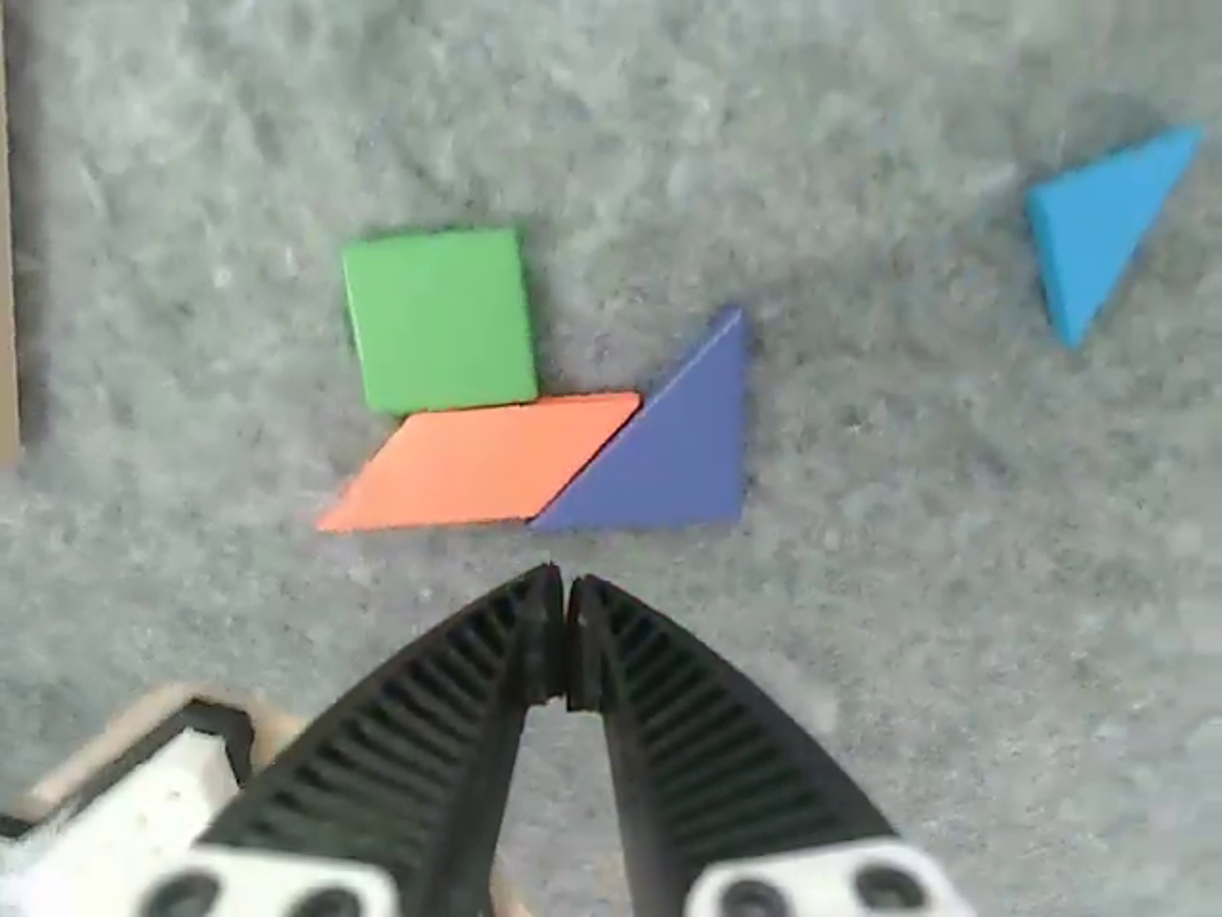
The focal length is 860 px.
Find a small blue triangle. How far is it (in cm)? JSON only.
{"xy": [1102, 222], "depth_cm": 17.8}
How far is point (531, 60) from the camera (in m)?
0.17
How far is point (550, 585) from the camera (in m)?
0.13
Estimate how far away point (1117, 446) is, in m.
0.21
